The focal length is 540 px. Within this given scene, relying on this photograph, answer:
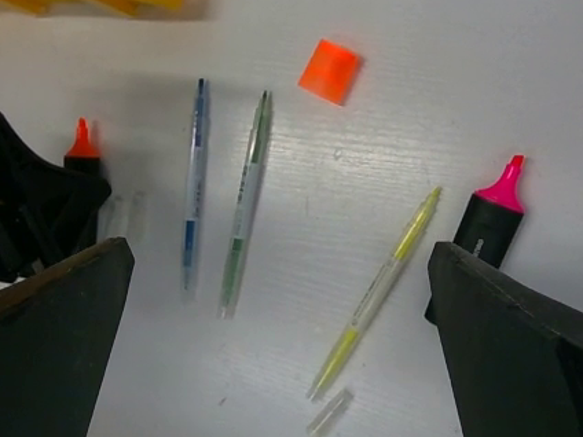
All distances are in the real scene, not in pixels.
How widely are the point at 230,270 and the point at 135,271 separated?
75 millimetres

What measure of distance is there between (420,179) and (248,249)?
4.54 inches

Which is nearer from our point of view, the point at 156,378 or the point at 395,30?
the point at 395,30

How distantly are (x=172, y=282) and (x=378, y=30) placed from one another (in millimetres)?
208

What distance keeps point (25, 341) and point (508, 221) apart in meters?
0.236

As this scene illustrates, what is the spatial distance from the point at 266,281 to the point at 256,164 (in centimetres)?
7.3

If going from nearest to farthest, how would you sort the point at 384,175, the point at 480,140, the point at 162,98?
the point at 480,140 → the point at 384,175 → the point at 162,98

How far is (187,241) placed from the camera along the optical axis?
35.5 centimetres

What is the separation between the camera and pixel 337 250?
1.050 feet

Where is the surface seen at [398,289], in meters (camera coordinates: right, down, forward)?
(0.060, 0.040, 0.308)

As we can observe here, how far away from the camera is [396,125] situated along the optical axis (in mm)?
303

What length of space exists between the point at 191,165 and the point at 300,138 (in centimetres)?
7.5

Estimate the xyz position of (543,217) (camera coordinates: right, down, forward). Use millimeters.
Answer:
(130, 0, 277)

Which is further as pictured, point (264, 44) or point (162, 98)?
point (162, 98)

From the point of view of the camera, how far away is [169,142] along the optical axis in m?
0.362

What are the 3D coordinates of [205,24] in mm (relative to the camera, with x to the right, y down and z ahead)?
(-57, -128, 348)

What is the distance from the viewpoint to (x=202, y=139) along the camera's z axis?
350 mm

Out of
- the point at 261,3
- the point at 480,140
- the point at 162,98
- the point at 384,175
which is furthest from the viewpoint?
the point at 162,98

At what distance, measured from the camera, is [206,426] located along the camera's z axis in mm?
360

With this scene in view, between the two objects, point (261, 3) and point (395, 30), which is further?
point (261, 3)

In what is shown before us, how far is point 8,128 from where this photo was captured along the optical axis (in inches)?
11.00

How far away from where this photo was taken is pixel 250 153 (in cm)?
33.6

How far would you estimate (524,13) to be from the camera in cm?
27.5
